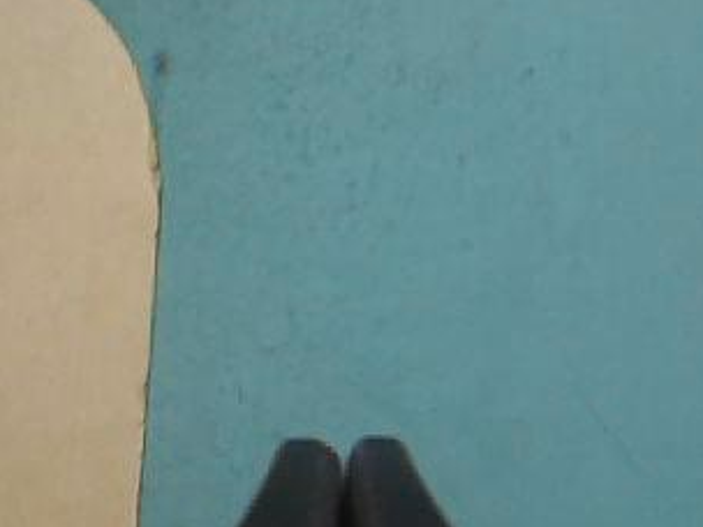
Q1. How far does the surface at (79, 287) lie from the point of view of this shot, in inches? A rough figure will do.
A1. 15in.

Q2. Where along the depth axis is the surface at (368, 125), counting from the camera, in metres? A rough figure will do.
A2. 0.41m.

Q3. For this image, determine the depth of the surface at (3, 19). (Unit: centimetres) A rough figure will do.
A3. 41cm.

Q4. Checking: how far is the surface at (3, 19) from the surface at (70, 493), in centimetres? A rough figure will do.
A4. 17cm.

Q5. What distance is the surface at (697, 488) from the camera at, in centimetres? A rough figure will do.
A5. 37cm.

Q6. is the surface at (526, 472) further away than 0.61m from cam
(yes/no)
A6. No.

